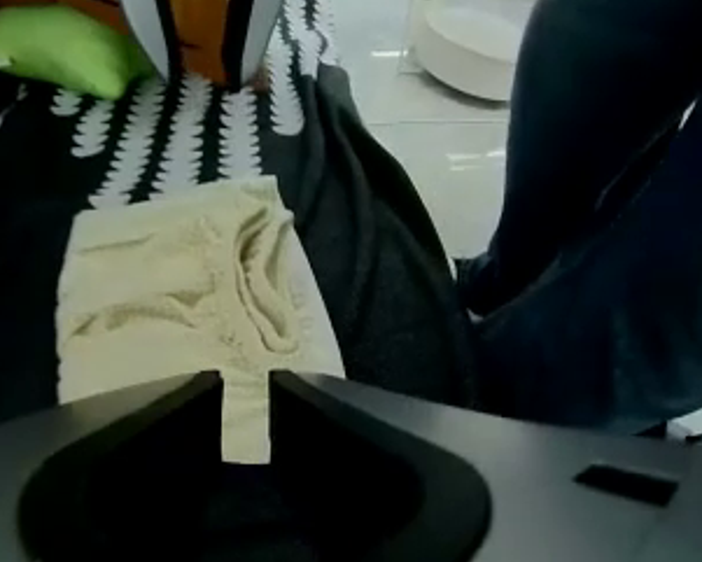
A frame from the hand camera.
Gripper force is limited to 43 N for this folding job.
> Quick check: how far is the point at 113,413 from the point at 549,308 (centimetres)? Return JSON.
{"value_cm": 35.4}
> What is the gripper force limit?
43 N
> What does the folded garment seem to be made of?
Fabric
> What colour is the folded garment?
Cream
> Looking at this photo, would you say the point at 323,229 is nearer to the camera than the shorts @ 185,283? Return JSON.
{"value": false}
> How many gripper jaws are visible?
Two
